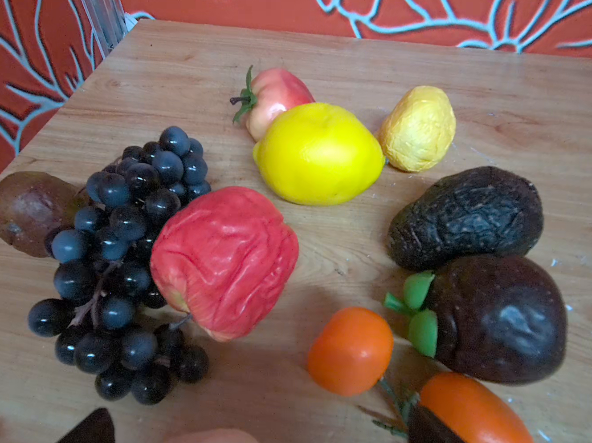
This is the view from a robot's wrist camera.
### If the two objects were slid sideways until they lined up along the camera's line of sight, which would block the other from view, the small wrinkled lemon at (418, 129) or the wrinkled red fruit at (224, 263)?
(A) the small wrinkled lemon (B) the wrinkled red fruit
B

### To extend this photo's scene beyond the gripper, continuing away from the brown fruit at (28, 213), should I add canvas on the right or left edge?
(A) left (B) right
B

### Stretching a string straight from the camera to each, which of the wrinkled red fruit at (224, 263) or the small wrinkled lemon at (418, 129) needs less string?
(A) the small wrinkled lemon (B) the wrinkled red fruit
B

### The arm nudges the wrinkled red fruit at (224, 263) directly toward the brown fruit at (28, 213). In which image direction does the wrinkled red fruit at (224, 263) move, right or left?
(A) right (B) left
B

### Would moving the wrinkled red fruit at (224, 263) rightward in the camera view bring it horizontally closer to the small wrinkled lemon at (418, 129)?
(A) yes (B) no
A

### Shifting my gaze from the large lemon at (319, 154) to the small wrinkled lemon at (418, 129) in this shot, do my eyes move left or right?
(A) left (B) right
B

